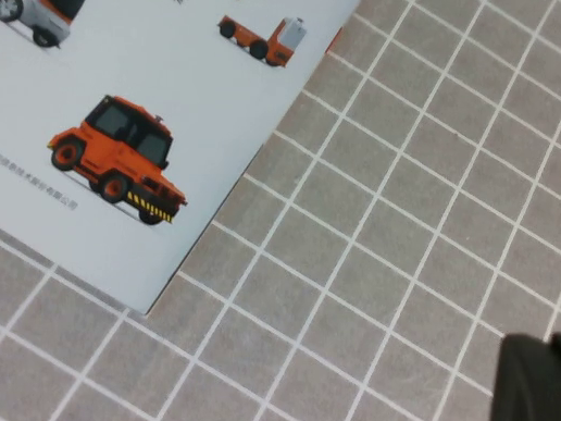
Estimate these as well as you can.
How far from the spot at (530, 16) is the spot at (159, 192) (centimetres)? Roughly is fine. 34 centimeters
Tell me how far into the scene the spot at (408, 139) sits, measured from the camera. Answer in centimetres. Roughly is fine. 47 centimeters
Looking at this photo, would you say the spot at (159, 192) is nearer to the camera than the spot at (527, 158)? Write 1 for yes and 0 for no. 1
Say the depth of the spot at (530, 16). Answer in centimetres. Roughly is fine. 54 centimeters
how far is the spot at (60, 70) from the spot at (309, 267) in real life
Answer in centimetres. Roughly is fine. 20 centimeters
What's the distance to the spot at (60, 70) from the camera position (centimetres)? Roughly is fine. 42 centimeters
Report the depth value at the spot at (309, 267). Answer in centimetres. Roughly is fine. 42 centimeters
